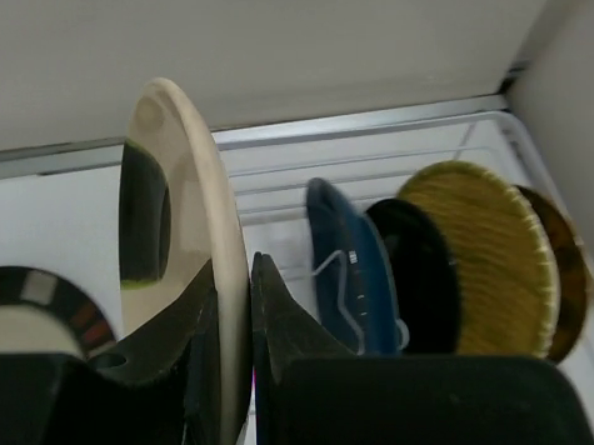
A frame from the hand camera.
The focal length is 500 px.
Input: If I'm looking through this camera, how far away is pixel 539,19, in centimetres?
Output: About 53 centimetres from the camera.
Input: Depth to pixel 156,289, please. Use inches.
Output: The depth is 8 inches.
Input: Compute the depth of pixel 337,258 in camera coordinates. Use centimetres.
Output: 40 centimetres.
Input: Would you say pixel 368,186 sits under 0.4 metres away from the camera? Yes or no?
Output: No
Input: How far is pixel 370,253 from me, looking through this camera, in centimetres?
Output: I'd say 33 centimetres.
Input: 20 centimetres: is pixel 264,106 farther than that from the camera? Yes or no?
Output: Yes
